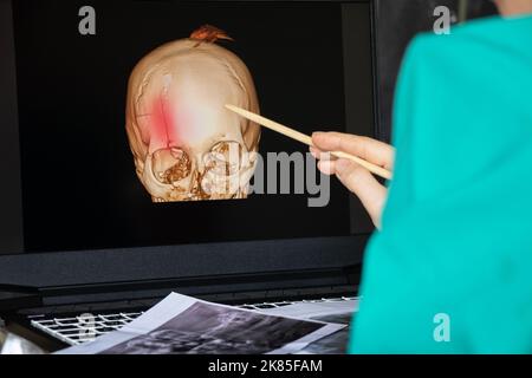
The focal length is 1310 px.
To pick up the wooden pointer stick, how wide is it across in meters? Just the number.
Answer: 0.007
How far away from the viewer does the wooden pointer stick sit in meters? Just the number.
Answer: 1.086
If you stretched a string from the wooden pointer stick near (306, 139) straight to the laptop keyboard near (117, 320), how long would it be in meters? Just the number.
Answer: 0.262
